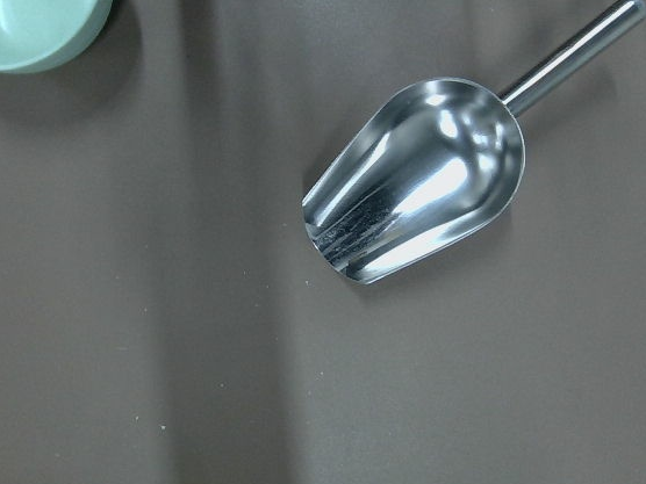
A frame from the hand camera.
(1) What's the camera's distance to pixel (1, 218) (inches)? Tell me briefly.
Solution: Maybe 14.9 inches.
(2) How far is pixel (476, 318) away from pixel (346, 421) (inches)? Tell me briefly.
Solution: Around 4.4 inches, point to point.
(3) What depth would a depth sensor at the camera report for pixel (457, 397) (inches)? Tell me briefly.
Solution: Approximately 14.4 inches.
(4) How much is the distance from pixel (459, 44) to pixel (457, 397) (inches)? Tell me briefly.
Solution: Estimated: 9.4 inches.
